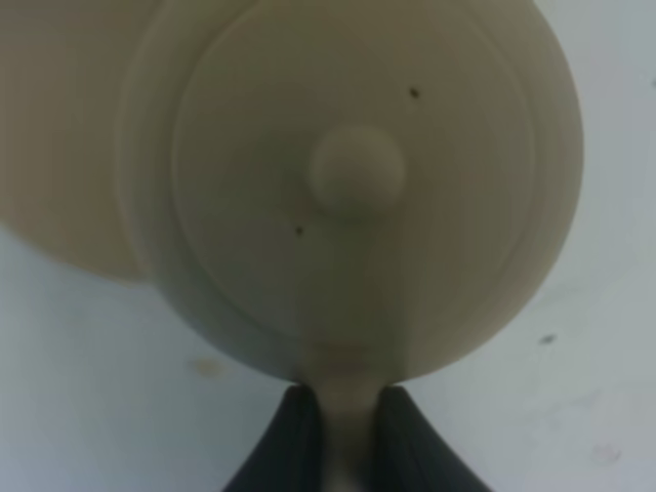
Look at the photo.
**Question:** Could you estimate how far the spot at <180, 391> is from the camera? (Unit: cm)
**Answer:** 23.3

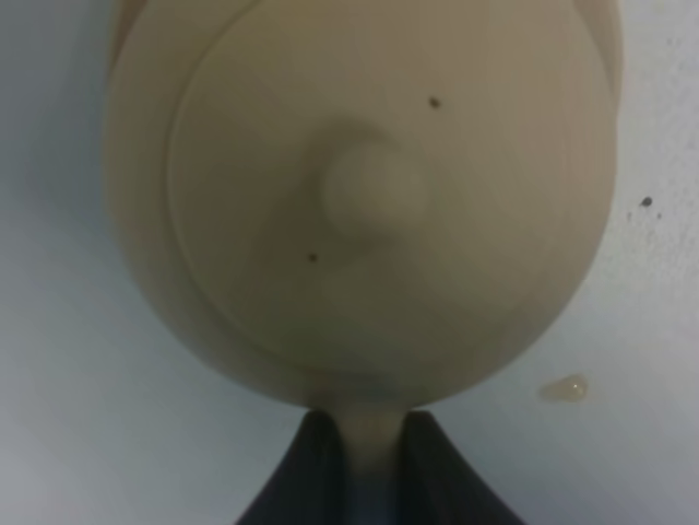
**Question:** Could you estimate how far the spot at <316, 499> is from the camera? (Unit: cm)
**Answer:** 8.9

